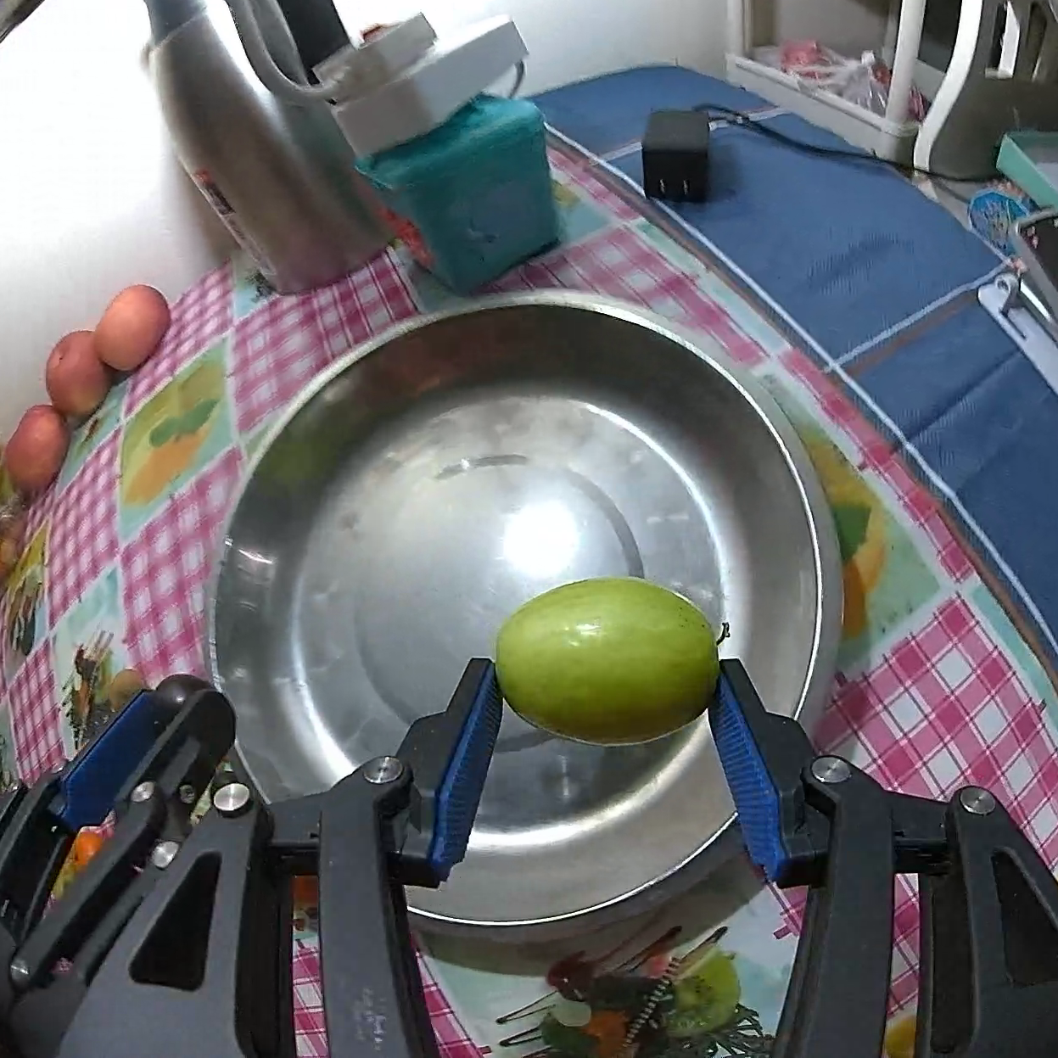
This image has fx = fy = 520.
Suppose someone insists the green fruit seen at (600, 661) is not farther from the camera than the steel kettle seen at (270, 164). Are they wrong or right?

right

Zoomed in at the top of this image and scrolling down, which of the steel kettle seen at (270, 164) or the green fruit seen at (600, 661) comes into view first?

the steel kettle

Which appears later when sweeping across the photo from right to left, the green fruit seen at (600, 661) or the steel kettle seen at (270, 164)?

the steel kettle

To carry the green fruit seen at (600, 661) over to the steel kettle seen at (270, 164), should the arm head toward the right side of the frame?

no

